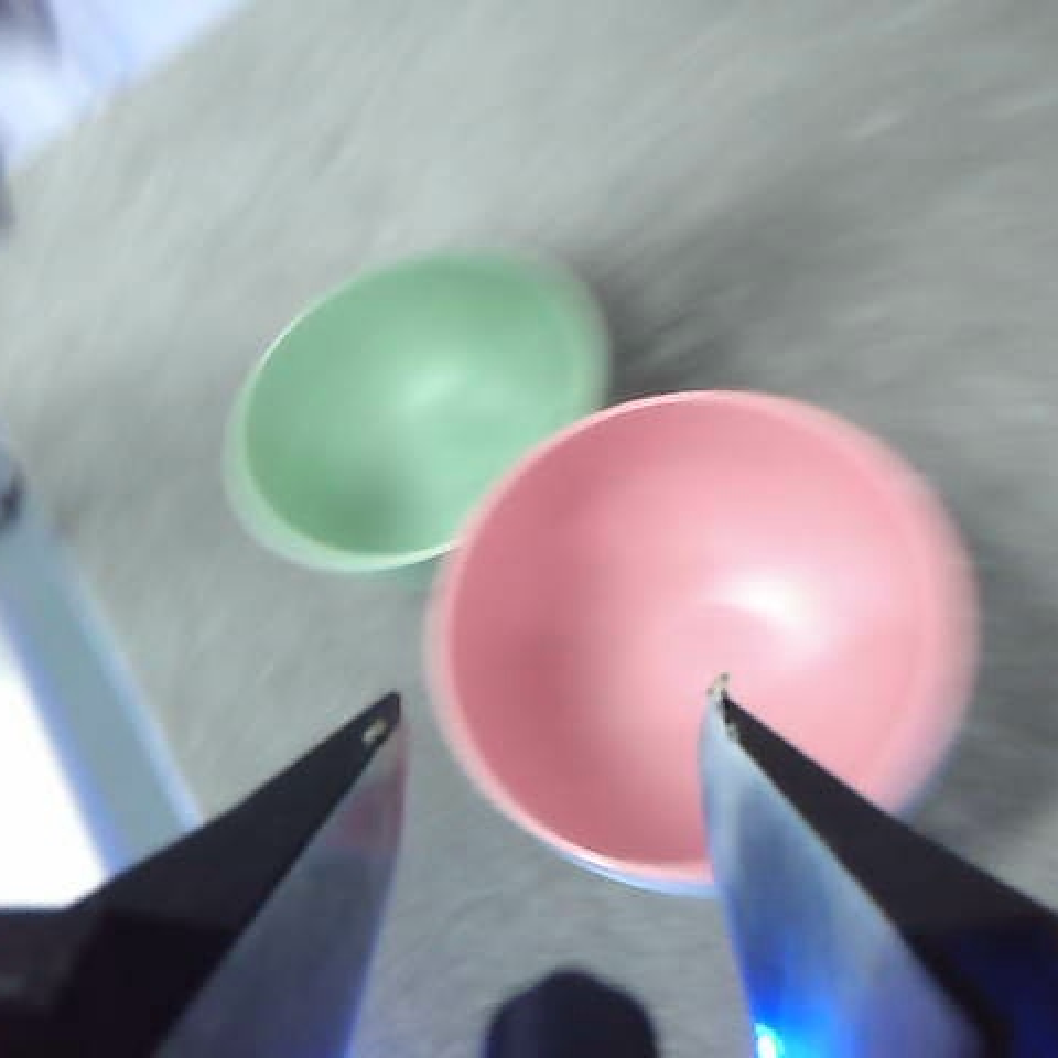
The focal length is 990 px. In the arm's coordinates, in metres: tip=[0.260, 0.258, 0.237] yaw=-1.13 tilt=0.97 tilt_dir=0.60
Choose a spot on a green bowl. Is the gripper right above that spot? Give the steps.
Green bowl: pixel (393, 402)
Spot straight below the gripper: (705, 987)
Error right in the image: about -0.123 m
Error up in the image: about 0.249 m
Image right, in the arm's axes = (cos(yaw), sin(yaw)) = (cos(-1.13), sin(-1.13)) = (0.427, -0.904)
Image up, in the arm's axes = (-sin(yaw), cos(yaw)) = (0.904, 0.427)
Move = error right * image right + error up * image up = -0.123 * (0.427, -0.904) + 0.249 * (0.904, 0.427) = (0.173, 0.218) m
New position = tip + move = (0.260, 0.258) + (0.173, 0.218) = (0.433, 0.476) m
Distance to move = sqrt(0.173^2 + 0.218^2) = 0.278 m
Lined up (within 0.02 m)? 0.278 >= 0.02, so no
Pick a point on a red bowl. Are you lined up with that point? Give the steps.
Red bowl: pixel (686, 538)
Spot straight below the gripper: (705, 987)
Error right in the image: about 0.008 m
Error up in the image: about 0.141 m
Image right, in the arm's axes = (cos(yaw), sin(yaw)) = (cos(-1.13), sin(-1.13)) = (0.427, -0.904)
Image up, in the arm's axes = (-sin(yaw), cos(yaw)) = (0.904, 0.427)
Move = error right * image right + error up * image up = 0.008 * (0.427, -0.904) + 0.141 * (0.904, 0.427) = (0.131, 0.053) m
New position = tip + move = (0.260, 0.258) + (0.131, 0.053) = (0.391, 0.311) m
Distance to move = sqrt(0.131^2 + 0.053^2) = 0.141 m
Lined up (within 0.02 m)? 0.141 >= 0.02, so no
